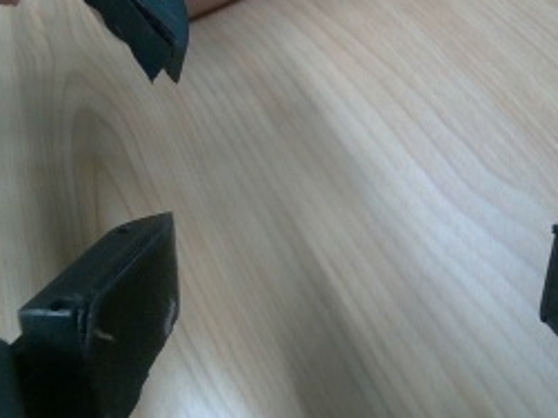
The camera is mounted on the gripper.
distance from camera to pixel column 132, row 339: 0.08m
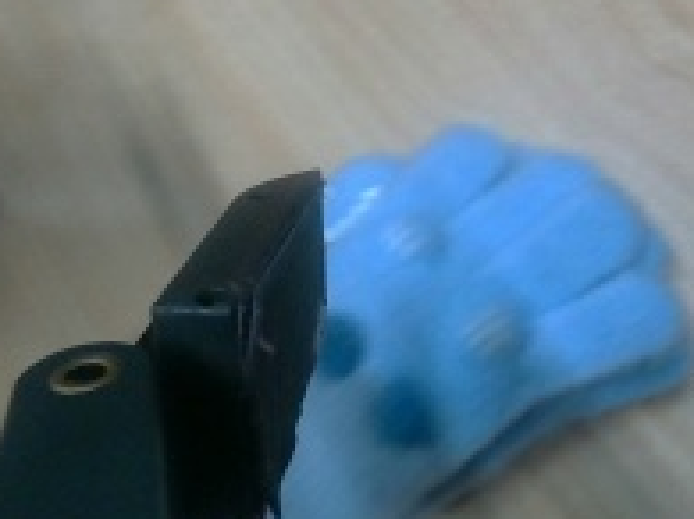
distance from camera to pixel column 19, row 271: 0.22m
